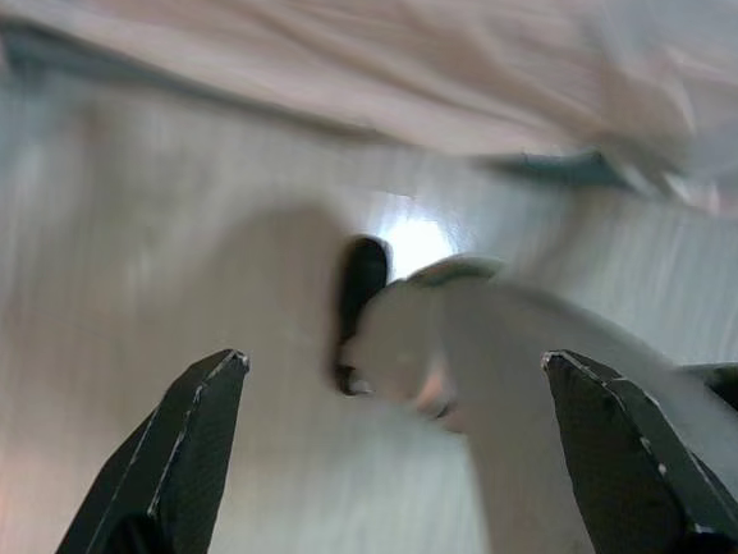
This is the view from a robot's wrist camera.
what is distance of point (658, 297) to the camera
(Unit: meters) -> It's 0.703 meters away.
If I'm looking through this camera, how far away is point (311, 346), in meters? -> It's roughly 0.631 meters from the lens.
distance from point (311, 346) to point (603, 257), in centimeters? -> Best guess: 39.2 centimeters.
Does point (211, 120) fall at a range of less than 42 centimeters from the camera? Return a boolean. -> False
